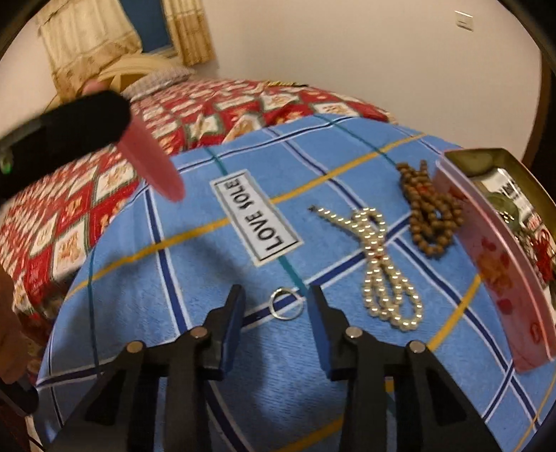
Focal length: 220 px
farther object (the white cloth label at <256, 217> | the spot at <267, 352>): white cloth label at <256, 217>
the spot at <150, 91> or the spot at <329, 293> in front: spot at <329, 293>
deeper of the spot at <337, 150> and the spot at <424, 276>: spot at <337, 150>
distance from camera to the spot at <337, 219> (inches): 6.1
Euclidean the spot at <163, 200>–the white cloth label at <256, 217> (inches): 3.4
